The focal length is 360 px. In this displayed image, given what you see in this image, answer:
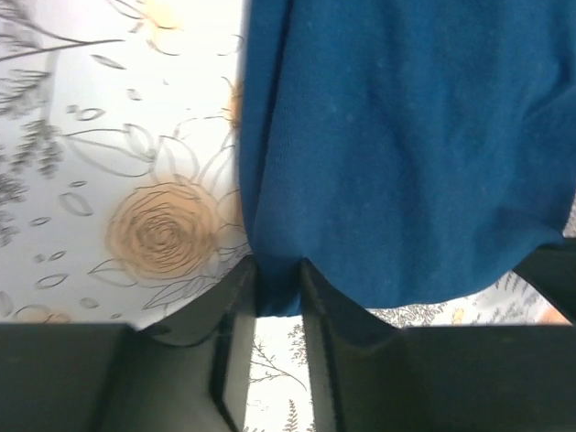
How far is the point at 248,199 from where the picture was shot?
5.40 inches

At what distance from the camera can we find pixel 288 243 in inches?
5.64

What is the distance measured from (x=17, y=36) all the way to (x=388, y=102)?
128mm

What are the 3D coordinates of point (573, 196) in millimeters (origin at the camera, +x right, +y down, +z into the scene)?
(172, -12, 218)

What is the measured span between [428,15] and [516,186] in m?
0.12

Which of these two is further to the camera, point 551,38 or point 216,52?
point 551,38

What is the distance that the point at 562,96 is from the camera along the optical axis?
19.6cm

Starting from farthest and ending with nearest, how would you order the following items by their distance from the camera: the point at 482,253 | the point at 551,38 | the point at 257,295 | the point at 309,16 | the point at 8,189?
the point at 482,253 > the point at 551,38 > the point at 257,295 > the point at 309,16 > the point at 8,189

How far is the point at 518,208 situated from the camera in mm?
215

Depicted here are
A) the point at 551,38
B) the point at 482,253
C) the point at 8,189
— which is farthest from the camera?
the point at 482,253

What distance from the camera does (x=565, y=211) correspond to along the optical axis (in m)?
0.22

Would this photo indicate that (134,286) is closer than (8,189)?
No

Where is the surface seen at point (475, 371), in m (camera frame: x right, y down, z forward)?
(0.017, 0.014, 0.032)

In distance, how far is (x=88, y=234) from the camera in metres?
0.12

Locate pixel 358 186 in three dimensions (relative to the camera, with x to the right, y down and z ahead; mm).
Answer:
(31, -13, 158)

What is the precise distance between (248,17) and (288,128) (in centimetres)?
3.8

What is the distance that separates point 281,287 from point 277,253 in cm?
1.6

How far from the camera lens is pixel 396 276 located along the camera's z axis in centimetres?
17.8

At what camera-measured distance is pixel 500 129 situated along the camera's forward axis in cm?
18.7

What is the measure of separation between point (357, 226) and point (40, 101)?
0.12 m

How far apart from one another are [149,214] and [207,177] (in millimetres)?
24

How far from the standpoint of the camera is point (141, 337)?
0.109 feet

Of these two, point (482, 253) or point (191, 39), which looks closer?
point (191, 39)
